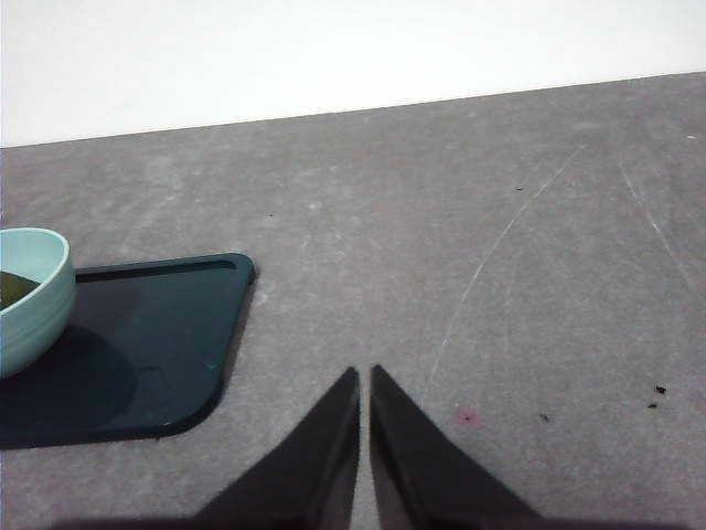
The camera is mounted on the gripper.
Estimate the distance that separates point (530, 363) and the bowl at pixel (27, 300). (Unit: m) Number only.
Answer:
0.273
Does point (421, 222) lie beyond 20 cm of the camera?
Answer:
Yes
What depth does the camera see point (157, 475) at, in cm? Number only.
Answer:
23.9
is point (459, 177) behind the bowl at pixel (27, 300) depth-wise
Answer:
Yes
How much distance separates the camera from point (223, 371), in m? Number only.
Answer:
0.286
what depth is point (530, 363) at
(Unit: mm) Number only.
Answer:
272
